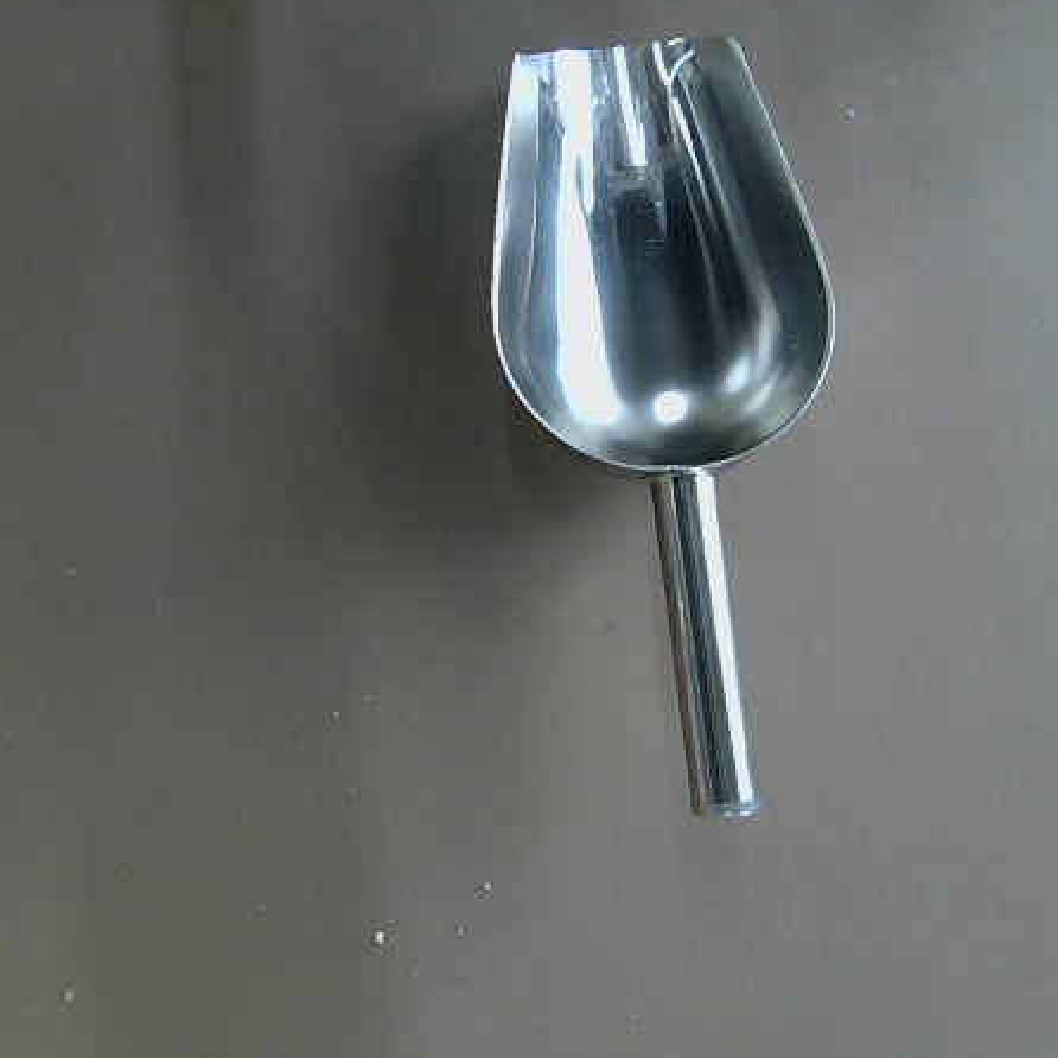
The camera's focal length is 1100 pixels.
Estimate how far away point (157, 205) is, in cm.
34.8
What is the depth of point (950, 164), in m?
0.355
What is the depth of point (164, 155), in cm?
34.8
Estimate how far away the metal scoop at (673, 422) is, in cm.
33.2
